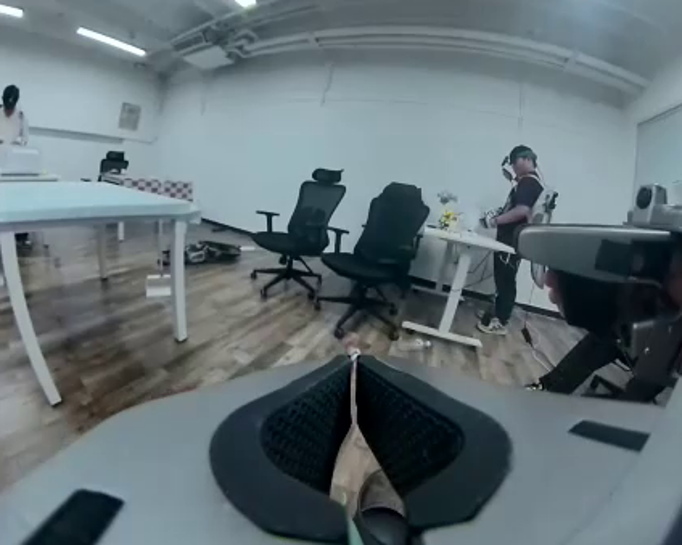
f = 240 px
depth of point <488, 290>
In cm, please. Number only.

258.4

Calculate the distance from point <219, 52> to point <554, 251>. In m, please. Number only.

4.671

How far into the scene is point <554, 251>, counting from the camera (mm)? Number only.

128

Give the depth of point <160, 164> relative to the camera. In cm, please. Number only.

432.8

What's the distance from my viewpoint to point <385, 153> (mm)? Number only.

2666

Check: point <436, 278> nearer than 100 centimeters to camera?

No.

